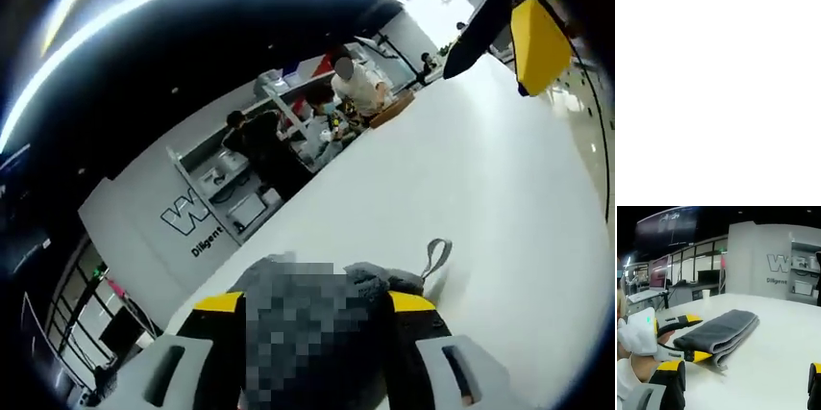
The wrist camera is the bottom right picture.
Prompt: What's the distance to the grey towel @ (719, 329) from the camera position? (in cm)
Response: 36.9

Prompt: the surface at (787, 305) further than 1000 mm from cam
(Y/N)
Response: N

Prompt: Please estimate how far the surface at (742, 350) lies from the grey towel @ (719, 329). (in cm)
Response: 10.6

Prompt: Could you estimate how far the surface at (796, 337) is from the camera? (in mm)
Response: 337

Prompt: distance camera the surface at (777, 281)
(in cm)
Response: 237.2

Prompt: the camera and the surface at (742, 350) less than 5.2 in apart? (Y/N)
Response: N

